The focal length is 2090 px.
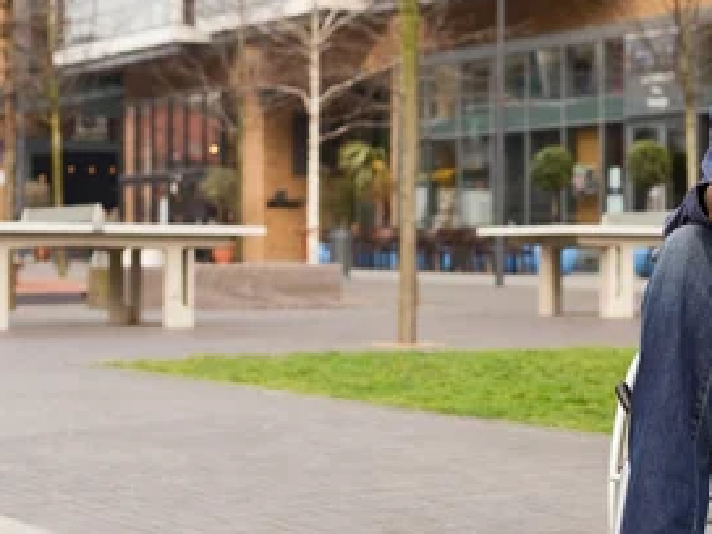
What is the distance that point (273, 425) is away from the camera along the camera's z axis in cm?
1041

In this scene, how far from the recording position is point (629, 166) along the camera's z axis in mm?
37861

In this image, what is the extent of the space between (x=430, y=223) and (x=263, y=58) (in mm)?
5147

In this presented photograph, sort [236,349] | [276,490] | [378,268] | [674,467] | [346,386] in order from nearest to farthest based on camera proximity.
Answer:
1. [674,467]
2. [276,490]
3. [346,386]
4. [236,349]
5. [378,268]

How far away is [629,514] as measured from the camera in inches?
150

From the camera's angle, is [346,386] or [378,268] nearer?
[346,386]

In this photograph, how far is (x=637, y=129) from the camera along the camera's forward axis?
1570 inches

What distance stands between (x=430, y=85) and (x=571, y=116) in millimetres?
5621

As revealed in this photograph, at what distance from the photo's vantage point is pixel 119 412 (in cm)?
1121

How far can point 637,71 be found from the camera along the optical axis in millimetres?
39617

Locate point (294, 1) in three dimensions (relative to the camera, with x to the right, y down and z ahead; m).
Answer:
(-1.30, -5.63, 44.45)

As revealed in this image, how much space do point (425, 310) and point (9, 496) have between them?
58.9 feet

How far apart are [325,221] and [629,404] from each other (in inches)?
1840

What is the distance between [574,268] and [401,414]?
32035 millimetres

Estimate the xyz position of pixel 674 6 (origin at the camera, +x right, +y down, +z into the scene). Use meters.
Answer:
(5.59, -4.58, 36.43)

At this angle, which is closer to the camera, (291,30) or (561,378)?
(561,378)

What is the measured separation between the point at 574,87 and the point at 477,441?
3271cm

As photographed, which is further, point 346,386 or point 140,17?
point 140,17

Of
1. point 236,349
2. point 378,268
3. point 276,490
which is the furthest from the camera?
point 378,268

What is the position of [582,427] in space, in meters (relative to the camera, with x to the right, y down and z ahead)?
(1.12, 0.80, 10.28)

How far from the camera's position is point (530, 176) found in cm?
4301

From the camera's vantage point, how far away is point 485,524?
22.7ft

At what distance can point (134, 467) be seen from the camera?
8.70 m
